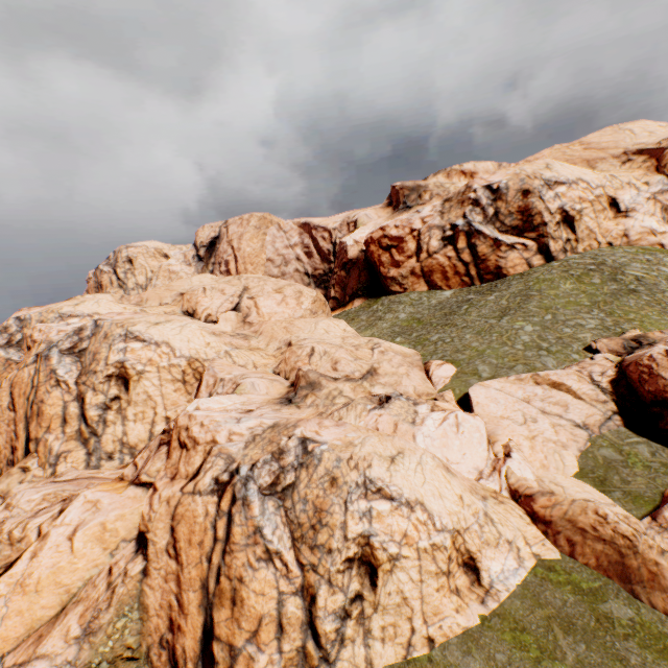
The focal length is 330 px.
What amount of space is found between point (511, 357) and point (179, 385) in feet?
94.6

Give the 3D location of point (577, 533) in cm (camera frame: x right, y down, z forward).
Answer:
(1008, 827, 1382)

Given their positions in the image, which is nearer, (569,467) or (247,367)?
(569,467)

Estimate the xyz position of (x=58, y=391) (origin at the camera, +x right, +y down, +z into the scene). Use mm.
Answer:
(-23545, 4959, 28594)

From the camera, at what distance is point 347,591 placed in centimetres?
1190

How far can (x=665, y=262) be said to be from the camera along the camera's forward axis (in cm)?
3775

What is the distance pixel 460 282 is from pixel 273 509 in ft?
138

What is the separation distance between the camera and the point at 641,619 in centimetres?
1108

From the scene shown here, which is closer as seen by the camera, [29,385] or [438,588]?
[438,588]

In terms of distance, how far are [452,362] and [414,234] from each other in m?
27.4

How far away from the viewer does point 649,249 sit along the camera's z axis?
41.9 meters

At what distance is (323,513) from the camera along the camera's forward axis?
12.9 m

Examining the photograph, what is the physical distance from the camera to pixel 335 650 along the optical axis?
1161 cm

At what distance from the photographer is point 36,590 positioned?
15719 mm

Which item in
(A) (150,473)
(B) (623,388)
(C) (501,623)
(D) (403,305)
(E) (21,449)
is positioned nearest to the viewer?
(C) (501,623)

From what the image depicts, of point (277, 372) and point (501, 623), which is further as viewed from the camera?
point (277, 372)

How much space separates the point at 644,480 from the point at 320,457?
1610cm

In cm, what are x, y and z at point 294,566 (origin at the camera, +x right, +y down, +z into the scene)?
(-142, 842, 1211)

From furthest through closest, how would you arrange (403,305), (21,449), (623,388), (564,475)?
(403,305) > (21,449) > (623,388) > (564,475)

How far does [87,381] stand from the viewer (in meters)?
28.3

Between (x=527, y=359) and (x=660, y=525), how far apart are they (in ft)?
47.9

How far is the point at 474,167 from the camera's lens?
65.5m

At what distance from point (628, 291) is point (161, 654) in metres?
44.8
